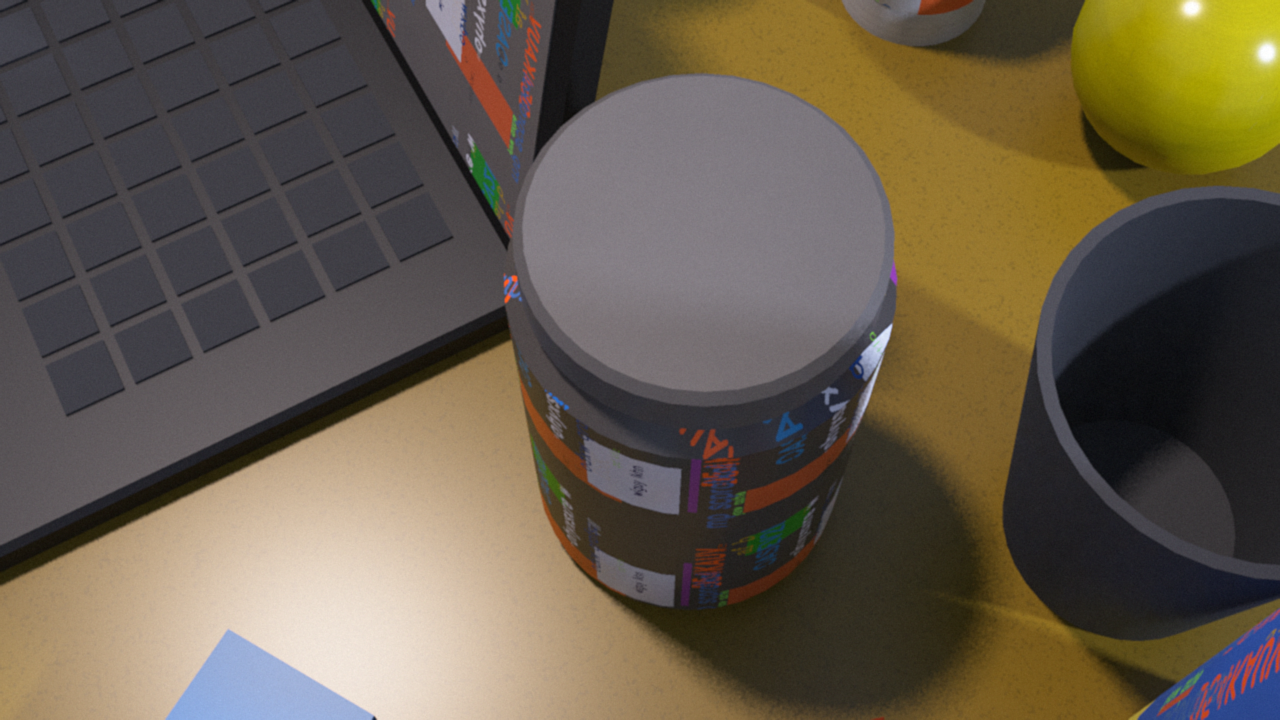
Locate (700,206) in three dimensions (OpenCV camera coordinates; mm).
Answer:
(11, -29, 286)

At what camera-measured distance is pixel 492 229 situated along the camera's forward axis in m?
0.418

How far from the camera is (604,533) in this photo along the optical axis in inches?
13.48

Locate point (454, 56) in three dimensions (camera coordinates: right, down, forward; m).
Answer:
(-0.048, -0.078, 0.393)

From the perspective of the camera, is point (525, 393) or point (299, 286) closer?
point (525, 393)

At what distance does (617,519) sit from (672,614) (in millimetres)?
64

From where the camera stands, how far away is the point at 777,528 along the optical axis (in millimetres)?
336

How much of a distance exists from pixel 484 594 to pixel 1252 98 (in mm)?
233

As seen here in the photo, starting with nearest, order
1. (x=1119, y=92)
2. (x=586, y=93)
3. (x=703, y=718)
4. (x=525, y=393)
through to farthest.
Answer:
(x=525, y=393), (x=586, y=93), (x=703, y=718), (x=1119, y=92)

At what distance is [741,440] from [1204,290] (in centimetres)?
13.4

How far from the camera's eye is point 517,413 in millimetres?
408

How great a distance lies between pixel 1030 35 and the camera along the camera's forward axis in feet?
1.509

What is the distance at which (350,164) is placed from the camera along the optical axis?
42.6 cm

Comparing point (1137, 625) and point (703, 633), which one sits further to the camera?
point (703, 633)

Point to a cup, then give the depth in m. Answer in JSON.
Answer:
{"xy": [1155, 420], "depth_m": 0.398}

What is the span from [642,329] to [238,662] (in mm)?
142

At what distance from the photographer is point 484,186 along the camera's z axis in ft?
1.346

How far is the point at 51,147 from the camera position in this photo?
0.429 m
